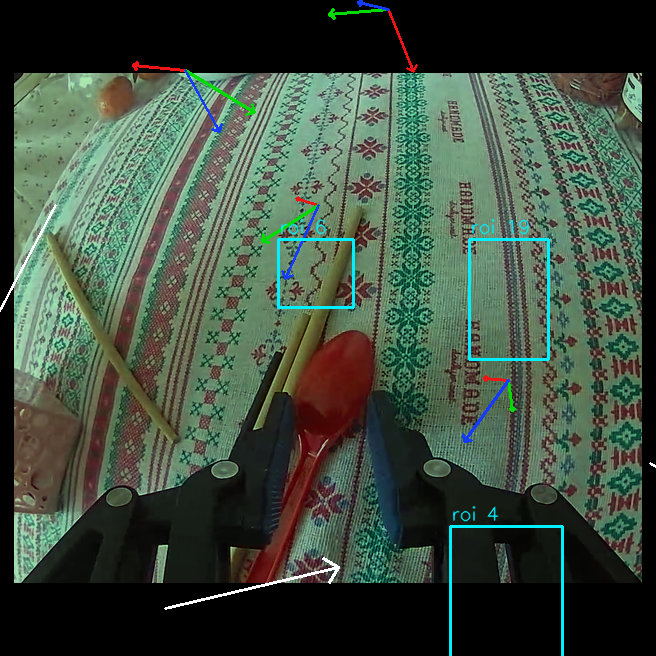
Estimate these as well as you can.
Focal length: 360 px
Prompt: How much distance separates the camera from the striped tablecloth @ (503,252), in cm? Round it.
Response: 14 cm

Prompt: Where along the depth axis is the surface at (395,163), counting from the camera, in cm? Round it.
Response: 17 cm

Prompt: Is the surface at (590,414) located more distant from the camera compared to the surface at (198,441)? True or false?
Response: False

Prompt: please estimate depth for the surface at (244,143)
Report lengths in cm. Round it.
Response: 20 cm

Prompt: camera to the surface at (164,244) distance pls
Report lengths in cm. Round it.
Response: 19 cm

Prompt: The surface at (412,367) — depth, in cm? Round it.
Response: 13 cm

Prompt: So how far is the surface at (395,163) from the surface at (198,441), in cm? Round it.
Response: 16 cm

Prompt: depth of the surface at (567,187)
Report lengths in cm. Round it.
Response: 14 cm

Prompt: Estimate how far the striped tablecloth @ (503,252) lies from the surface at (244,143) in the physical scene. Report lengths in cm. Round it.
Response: 17 cm

